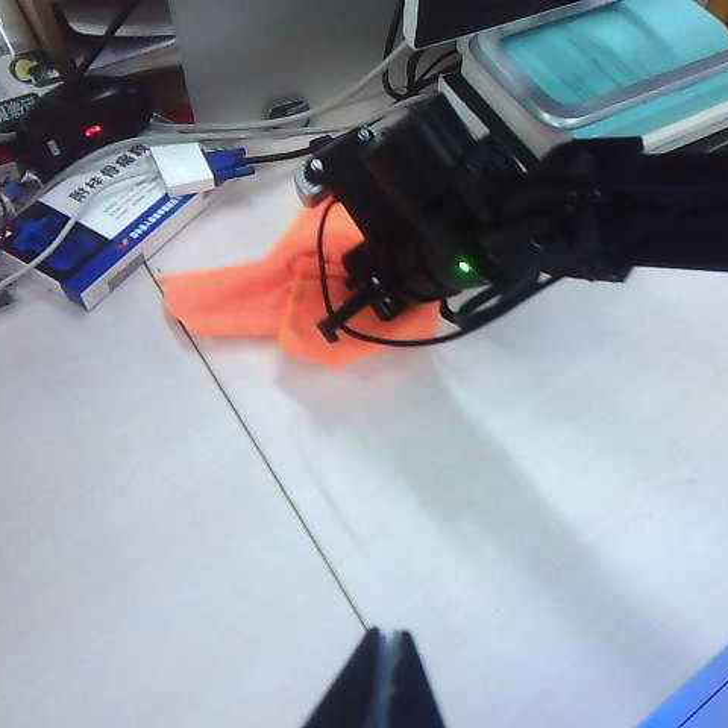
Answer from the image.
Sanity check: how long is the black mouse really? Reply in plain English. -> Somewhere around 11.3 cm.
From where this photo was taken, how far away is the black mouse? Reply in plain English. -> Roughly 57.3 cm from the viewpoint.
